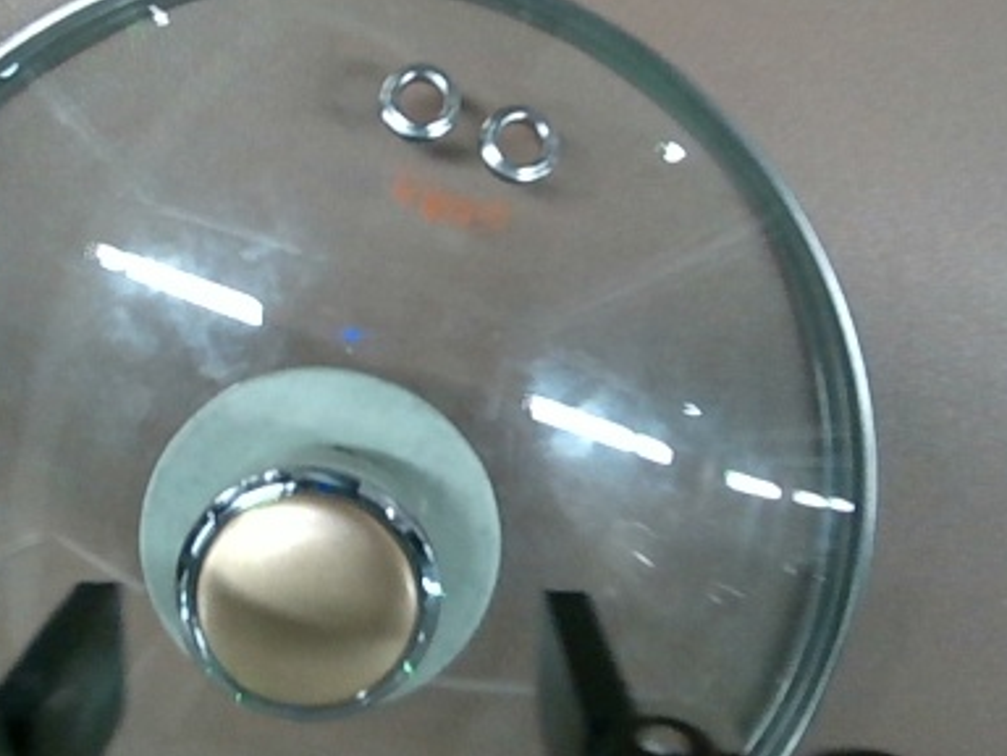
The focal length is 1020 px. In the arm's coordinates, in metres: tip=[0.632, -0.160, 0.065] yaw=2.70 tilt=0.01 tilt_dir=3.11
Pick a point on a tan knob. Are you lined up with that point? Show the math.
Tan knob: at (313, 594)
Where the gripper would land: (331, 658)
Error right in the image ≈ -0.003 m
Error up in the image ≈ 0.011 m
Image right, in the arm's axes = (cos(yaw), sin(yaw)) = (cos(2.70), sin(2.70)) = (-0.904, 0.427)
Image up, in the arm's axes = (-sin(yaw), cos(yaw)) = (-0.427, -0.904)
Move = error right × image right + error up × image up = -0.003 × (-0.904, 0.427) + 0.011 × (-0.427, -0.904) = (-0.002, -0.011) m
New position = tip + move = (0.632, -0.160) + (-0.002, -0.011) = (0.630, -0.171) m
Length of the move = √((-0.002)² + (-0.011)²) = 0.011 m
Lined up (within 0.02 m)? 0.011 < 0.02, so yes
